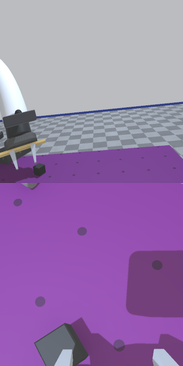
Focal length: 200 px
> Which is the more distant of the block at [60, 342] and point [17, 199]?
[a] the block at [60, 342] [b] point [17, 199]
[b]
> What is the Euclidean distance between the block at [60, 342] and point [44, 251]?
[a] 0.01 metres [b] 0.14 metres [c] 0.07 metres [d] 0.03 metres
[c]
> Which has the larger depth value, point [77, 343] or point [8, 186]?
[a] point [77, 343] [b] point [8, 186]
[b]
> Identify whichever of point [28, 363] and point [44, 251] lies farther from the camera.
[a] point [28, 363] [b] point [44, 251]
[b]
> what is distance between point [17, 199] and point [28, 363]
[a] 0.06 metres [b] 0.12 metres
[b]
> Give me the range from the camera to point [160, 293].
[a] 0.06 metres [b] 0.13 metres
[b]
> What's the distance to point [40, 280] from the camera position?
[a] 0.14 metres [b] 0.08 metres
[a]
